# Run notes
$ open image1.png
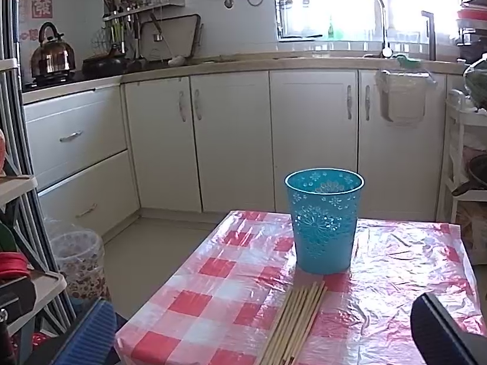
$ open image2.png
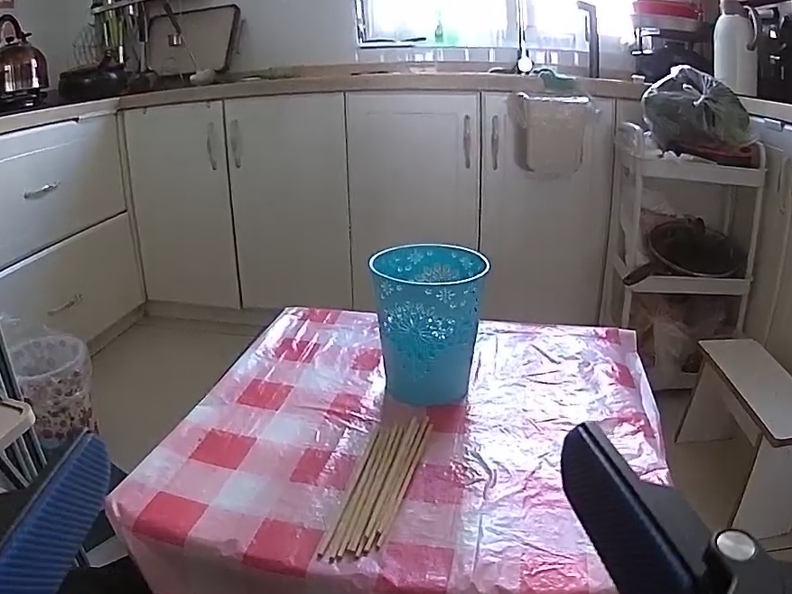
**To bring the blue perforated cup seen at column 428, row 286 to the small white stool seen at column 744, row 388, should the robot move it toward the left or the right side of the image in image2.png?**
right

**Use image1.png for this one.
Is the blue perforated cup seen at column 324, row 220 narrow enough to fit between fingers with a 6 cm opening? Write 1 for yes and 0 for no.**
0

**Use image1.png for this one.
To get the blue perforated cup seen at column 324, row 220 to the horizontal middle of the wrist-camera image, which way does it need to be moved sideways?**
left

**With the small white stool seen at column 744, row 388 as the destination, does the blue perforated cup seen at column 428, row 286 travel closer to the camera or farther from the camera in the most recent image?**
farther

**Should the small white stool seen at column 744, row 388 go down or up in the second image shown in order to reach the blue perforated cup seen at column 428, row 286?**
up

